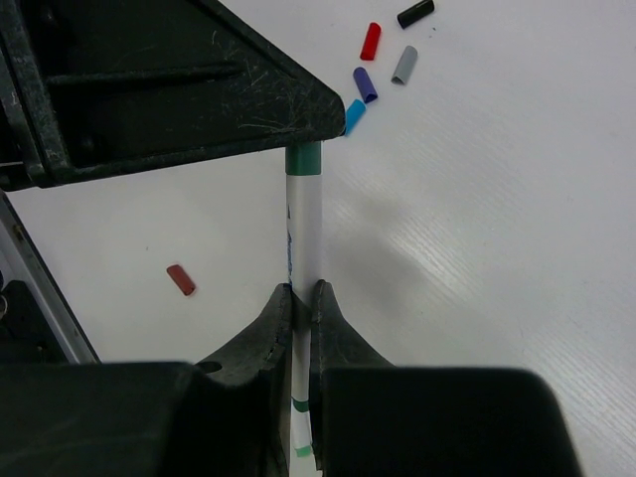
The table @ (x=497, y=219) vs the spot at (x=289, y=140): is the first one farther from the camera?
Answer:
Yep
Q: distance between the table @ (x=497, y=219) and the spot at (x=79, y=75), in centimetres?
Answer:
Estimated: 26.2 cm.
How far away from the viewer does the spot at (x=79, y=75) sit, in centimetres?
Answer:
The camera is 9.9 cm from the spot at (x=79, y=75).
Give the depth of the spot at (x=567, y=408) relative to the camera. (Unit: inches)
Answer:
Its depth is about 9.6 in.
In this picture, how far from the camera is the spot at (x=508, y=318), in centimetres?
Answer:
Depth: 26.4 cm.
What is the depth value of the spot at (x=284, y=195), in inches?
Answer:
Close to 13.5 in.
